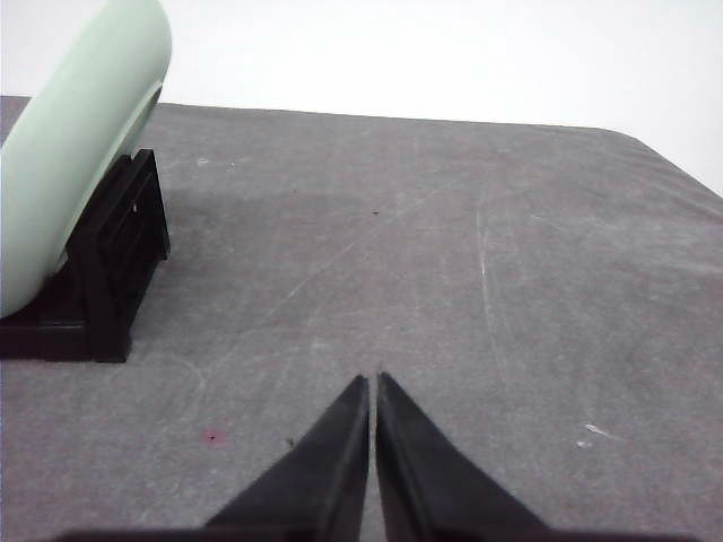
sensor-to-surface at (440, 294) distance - 363mm
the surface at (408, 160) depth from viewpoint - 577mm
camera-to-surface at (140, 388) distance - 268mm
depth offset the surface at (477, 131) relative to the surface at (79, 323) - 418mm
